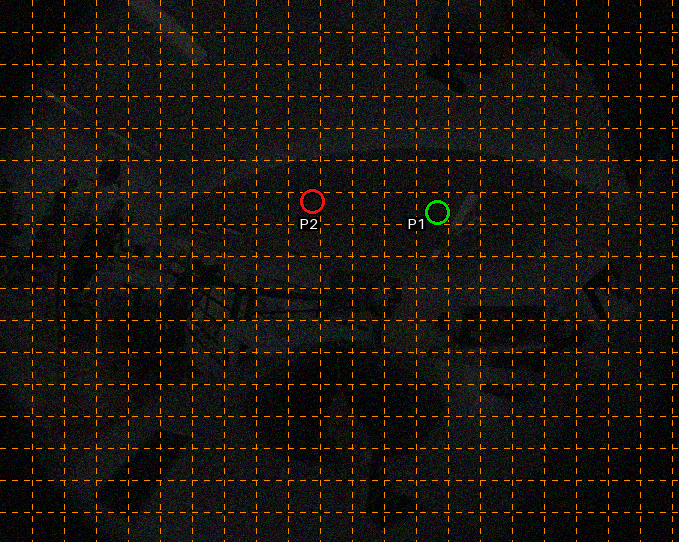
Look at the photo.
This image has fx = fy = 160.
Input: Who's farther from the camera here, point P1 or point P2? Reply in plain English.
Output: Between point P1 and point P2, the one lying at greater depth is point P2.
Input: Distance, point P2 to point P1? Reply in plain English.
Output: Point P1 lies at a distance from point P2 of about 3.54 m.
